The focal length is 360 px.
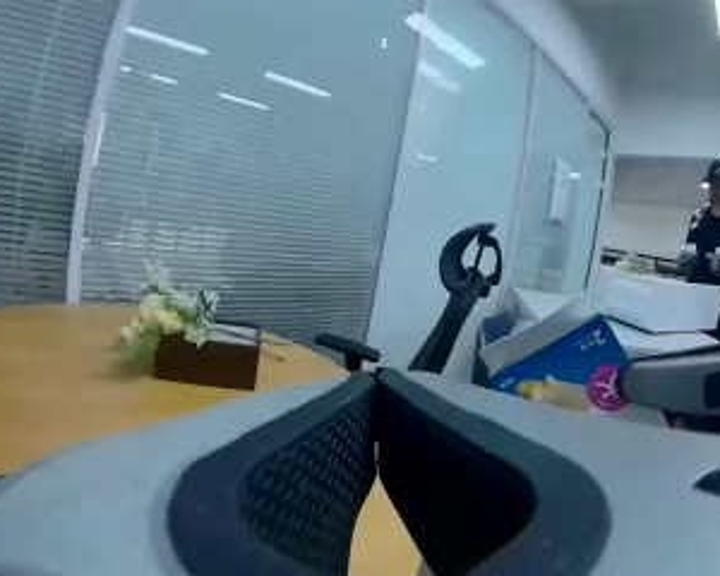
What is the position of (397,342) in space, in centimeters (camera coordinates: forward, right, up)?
(173.9, 17.3, -25.6)

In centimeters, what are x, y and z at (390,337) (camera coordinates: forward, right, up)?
(169.9, 13.7, -22.7)

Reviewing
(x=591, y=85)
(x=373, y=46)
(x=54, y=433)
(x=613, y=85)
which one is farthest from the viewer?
(x=613, y=85)

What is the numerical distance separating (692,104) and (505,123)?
2864 mm

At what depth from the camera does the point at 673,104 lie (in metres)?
2.81

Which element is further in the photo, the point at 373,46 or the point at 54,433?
the point at 373,46

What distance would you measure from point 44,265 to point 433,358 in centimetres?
99.8

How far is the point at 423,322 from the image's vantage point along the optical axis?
1827mm

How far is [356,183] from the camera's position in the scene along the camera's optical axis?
1.33 metres

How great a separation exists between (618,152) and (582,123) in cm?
106.7

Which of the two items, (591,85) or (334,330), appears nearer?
(334,330)

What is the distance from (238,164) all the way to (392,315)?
0.96 metres

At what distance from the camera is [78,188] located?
2.553 feet

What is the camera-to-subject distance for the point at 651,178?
3486 mm

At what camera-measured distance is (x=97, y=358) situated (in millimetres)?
660

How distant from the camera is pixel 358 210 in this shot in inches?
54.28

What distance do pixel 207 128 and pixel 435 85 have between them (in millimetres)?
1049

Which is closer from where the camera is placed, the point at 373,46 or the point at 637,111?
the point at 373,46

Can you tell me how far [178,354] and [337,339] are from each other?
73.1 centimetres

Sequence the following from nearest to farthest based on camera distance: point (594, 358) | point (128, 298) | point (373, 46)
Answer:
point (594, 358)
point (128, 298)
point (373, 46)

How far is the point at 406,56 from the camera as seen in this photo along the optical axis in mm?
1291

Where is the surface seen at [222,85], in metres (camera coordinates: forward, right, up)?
(0.918, -0.418, 0.585)

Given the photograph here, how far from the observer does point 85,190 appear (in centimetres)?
79.0
